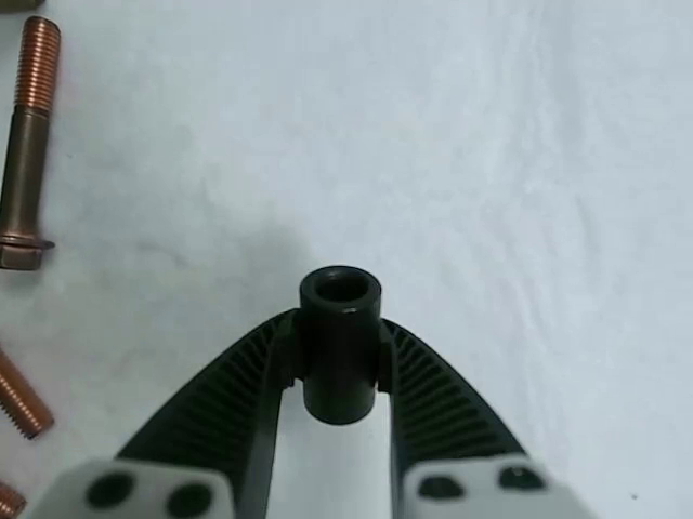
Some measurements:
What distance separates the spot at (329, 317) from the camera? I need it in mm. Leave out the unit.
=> 116
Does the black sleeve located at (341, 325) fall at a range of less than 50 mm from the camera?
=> No.
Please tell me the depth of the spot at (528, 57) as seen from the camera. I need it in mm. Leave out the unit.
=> 148
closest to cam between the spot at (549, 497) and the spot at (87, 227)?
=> spot at (549, 497)
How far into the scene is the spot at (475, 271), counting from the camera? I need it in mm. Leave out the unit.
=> 149
